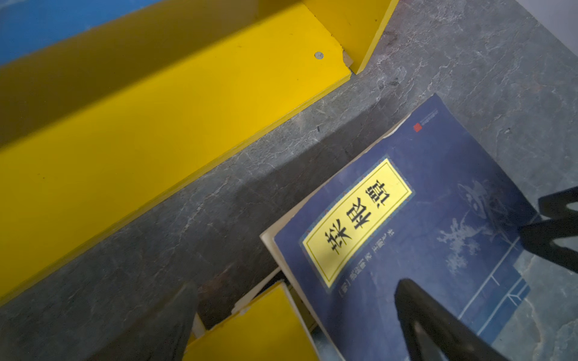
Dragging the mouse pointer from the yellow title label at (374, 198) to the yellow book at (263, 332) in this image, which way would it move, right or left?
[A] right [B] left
[B]
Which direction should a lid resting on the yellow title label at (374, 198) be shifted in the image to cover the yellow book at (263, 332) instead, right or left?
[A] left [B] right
[A]
